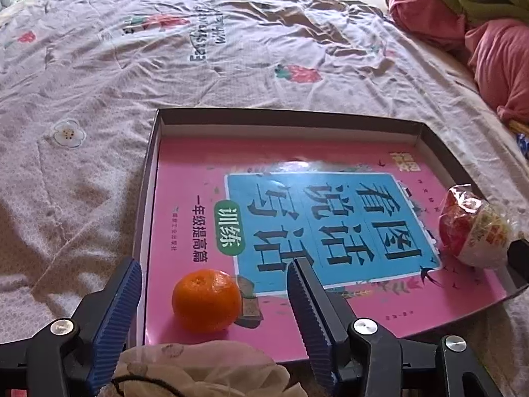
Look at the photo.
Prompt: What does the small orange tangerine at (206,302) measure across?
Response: 0.037m

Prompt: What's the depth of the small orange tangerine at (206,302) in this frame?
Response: 0.157m

